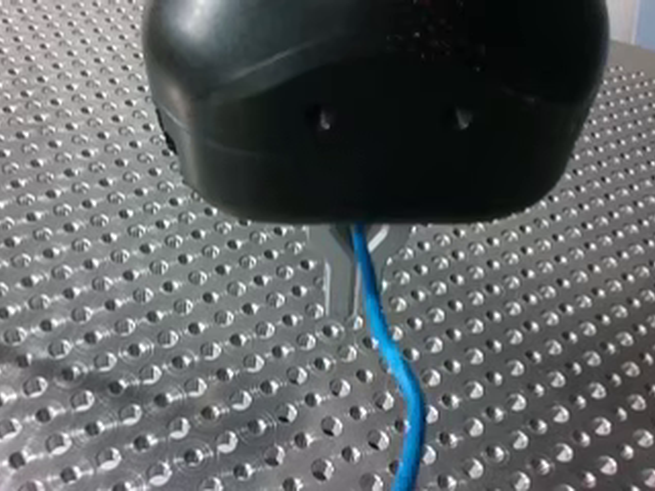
1. Give the depth of point x=610, y=191 relative to the camera. Measure in cm.
44.0 cm.
2. Give the depth of point x=543, y=260 relative to the camera. Measure in cm.
37.0 cm.
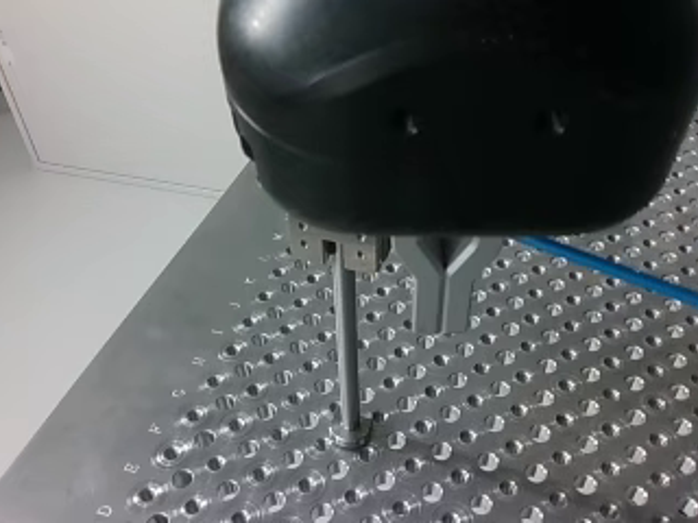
3. Give the depth of point x=607, y=404 relative to the camera. Measure in cm.
29.6 cm.
4. Give the depth of point x=230, y=157 relative to the camera. Measure in cm.
151.9 cm.
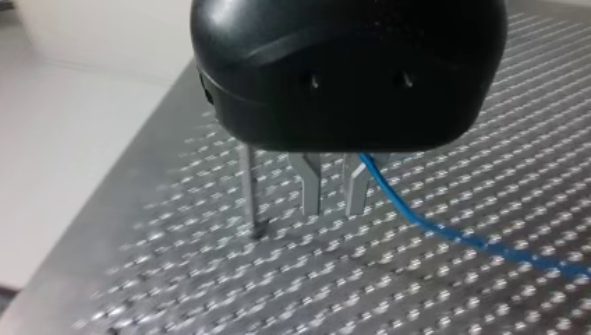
5. Give the depth of point x=77, y=84 relative to the camera. Measure in cm.
139.6 cm.
6. Give the depth of point x=155, y=157 relative to the camera. Measure in cm.
37.0 cm.
